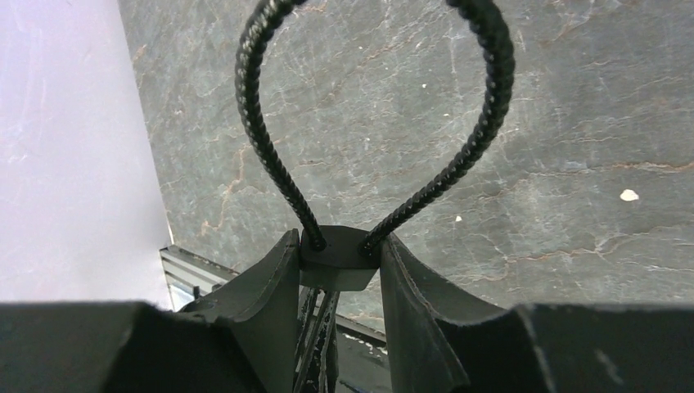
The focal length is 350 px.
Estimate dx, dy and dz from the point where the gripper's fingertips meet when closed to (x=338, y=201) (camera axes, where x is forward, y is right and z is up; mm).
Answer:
(179, -5, 13)

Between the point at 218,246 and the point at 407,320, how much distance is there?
0.480 meters

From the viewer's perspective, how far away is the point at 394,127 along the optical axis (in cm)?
26.8

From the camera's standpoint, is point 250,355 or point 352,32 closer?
point 250,355

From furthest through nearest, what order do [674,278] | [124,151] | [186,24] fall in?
1. [124,151]
2. [186,24]
3. [674,278]

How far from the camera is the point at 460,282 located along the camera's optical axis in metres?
0.264

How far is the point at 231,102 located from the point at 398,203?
0.239 meters

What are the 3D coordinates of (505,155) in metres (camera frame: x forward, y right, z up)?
(0.220, 0.100, 0.026)

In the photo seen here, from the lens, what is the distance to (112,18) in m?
0.587

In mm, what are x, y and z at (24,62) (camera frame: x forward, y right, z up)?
(517, -472, 199)

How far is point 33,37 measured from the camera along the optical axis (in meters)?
0.522

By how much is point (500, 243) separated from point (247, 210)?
301mm

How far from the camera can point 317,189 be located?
343mm

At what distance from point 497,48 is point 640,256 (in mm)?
180

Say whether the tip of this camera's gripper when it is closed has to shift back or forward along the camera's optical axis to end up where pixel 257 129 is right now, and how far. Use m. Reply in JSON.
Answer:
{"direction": "back", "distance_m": 0.054}

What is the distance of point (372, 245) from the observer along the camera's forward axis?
14.4 cm

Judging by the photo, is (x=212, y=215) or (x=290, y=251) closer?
(x=290, y=251)

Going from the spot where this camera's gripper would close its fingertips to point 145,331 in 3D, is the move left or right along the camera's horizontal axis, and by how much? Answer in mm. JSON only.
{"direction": "left", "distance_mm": 20}

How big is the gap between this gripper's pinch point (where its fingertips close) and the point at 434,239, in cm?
14.0

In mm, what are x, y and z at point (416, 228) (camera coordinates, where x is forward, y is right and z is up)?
(278, 56, -24)

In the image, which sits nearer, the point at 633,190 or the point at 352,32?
the point at 633,190

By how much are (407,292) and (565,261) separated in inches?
6.90

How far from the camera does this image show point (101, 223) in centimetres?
60.4

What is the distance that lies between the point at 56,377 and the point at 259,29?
7.1cm

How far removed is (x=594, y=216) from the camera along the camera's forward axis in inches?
7.76

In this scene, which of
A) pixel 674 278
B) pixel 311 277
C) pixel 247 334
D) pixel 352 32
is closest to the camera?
pixel 247 334

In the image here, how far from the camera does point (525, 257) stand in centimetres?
22.8
